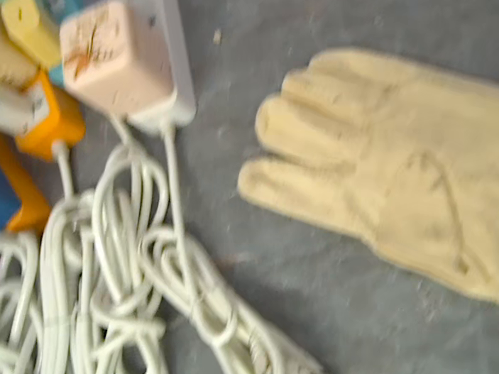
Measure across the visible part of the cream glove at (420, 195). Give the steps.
True span ≈ 13.3 cm
Opposite edges: (400, 265), (456, 75)
Apparent span = √((456 − 400)² + (265 − 75)²) = 198 px
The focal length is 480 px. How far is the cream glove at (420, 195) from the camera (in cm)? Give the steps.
Distance from the camera = focal length × true span ÷ apparent span = 480 × 13.3 ÷ 198 = 32.2 cm
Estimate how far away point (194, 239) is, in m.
0.378
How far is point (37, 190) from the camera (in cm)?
42.6
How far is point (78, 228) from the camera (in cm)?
38.6
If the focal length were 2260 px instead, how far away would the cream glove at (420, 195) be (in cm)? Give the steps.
Distance from the camera = focal length × true span ÷ apparent span = 2260 × 13.3 ÷ 198 = 151.8 cm
